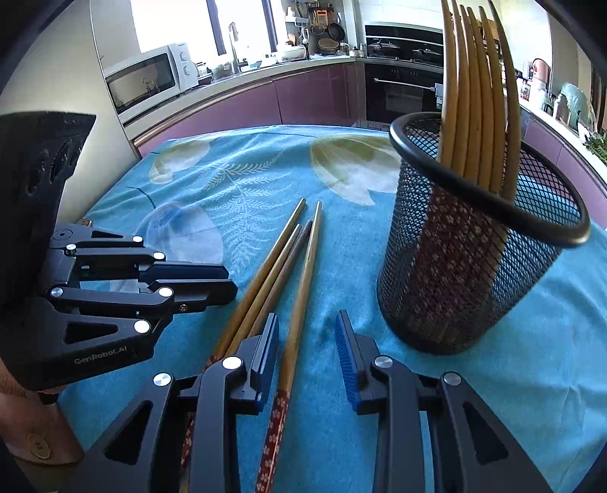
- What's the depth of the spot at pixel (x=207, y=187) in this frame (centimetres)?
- Depth: 23.6 centimetres.
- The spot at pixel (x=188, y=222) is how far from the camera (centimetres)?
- I'd estimate 20.6 centimetres.
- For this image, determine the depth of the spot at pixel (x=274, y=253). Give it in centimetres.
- Estimated at 16.1 centimetres.
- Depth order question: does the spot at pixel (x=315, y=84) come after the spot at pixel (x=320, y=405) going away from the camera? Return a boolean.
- True
